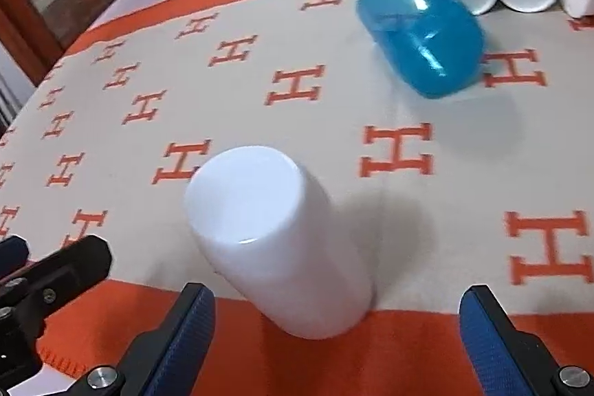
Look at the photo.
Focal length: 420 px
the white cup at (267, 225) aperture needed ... 0.051 metres
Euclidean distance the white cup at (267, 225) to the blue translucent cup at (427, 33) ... 0.180 metres
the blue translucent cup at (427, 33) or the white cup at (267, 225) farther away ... The blue translucent cup
